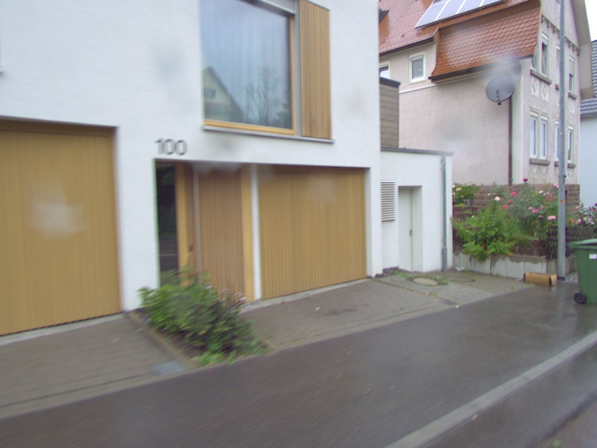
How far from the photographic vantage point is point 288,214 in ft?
25.8

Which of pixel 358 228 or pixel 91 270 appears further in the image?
pixel 358 228

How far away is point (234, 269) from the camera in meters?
7.10

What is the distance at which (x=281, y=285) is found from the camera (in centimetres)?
777

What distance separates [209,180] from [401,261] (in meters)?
5.51

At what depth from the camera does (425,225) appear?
11196 mm

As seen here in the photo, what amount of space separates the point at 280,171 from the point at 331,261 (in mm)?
2080

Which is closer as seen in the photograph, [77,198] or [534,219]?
[77,198]

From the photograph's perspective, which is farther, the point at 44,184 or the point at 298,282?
the point at 298,282

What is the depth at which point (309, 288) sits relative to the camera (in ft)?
27.0

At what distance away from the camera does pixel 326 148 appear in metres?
8.07

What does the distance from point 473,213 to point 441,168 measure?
11.1ft

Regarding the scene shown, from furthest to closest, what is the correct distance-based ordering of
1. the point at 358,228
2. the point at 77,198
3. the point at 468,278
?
the point at 468,278 → the point at 358,228 → the point at 77,198

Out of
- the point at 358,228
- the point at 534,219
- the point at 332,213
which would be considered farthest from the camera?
the point at 534,219

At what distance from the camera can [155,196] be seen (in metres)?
5.58

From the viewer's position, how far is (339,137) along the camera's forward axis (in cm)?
834

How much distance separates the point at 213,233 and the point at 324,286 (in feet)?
8.91

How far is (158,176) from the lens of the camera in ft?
18.4

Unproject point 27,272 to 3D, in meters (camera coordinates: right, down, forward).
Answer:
(-3.02, 0.52, 4.72)

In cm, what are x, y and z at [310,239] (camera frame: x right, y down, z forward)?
(22, 28, 819)

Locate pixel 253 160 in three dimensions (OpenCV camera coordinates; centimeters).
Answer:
(-71, -95, 677)

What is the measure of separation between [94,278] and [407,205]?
7961 millimetres

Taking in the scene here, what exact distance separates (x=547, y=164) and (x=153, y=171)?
1606 cm
